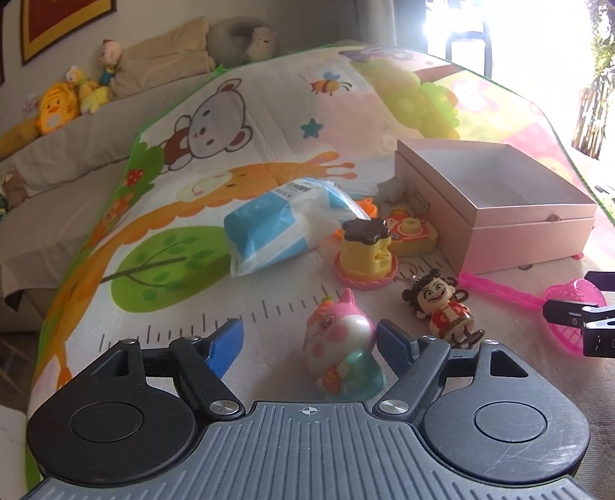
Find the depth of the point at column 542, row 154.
0.385 metres
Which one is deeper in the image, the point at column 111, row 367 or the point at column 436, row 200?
the point at column 436, row 200
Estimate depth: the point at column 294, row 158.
0.522 metres
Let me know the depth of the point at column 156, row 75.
0.896 metres
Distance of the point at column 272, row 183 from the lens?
0.420 metres
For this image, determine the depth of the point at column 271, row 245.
0.221 metres
